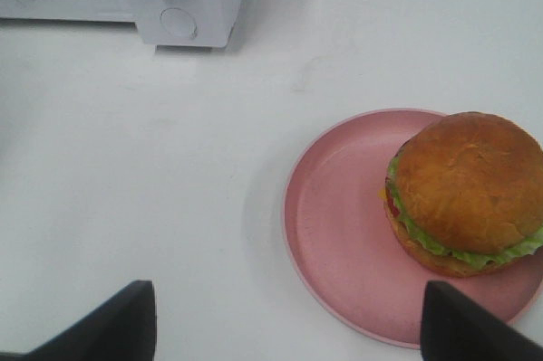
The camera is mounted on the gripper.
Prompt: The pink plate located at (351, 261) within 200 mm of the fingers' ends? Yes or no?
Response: no

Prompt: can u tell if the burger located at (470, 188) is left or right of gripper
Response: right

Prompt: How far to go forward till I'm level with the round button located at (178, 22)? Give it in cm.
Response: roughly 39.5 cm

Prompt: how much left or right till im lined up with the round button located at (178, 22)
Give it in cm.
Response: 10.5 cm to the left

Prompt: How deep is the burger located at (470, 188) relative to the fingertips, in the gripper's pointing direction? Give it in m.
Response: roughly 0.168 m

